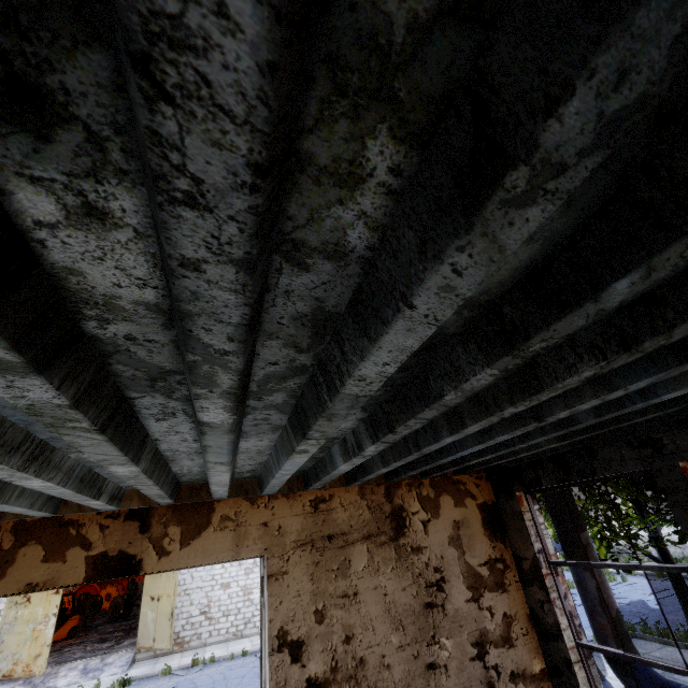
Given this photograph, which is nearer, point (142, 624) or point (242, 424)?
point (242, 424)

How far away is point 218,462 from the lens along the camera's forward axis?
219 cm

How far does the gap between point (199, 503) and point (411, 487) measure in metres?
2.64

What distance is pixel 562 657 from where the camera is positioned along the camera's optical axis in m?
3.86

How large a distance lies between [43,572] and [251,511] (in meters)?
1.89

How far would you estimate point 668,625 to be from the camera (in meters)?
11.5

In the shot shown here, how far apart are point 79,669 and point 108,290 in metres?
22.8

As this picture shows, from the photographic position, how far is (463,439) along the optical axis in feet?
9.77

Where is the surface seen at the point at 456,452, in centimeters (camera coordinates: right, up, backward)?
(101, -97, -310)

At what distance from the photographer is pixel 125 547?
346cm

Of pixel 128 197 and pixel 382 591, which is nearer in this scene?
pixel 128 197

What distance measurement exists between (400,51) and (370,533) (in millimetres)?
4597

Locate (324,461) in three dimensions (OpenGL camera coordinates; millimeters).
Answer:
(-189, -1120, -3273)

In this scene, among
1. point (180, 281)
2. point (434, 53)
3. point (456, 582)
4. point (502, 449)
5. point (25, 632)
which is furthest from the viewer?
point (25, 632)

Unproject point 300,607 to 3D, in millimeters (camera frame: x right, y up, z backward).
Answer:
(-461, -2792, -3639)

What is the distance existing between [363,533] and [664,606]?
17088 millimetres

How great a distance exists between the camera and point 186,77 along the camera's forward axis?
39cm

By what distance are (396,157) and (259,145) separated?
0.33 metres

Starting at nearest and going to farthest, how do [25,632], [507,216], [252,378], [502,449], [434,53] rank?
[434,53] < [507,216] < [252,378] < [502,449] < [25,632]

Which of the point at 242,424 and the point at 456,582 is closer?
the point at 242,424

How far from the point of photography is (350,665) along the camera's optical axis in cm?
353

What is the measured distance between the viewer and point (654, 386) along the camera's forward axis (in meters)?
2.12

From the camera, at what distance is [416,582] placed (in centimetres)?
409
